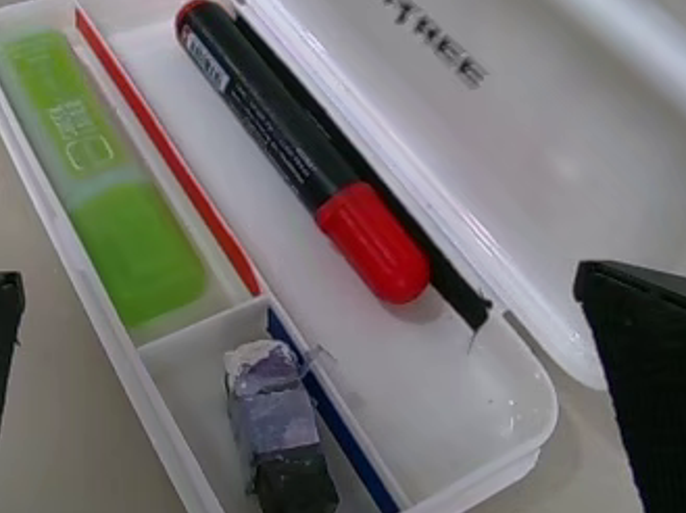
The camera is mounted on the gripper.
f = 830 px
(1) camera to the lime-green highlighter distance pls
[A] 34.5 cm
[B] 22.3 cm
Solution: [B] 22.3 cm
(2) What width must the gripper clear to close on the lime-green highlighter? [cm]
Solution: 2.6 cm
(3) how wide the red marker is? [cm]
Solution: 1.6 cm
